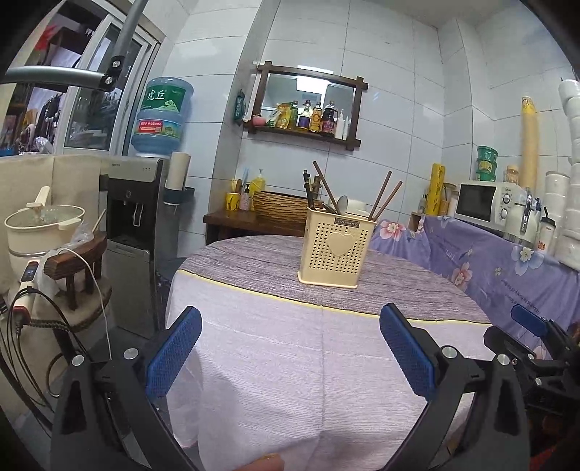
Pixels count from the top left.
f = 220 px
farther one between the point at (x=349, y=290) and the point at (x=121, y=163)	point at (x=121, y=163)
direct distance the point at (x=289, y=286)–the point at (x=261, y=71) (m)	1.513
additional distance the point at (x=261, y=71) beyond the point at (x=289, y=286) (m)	0.770
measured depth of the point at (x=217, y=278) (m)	0.413
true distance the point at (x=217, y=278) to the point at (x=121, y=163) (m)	0.816
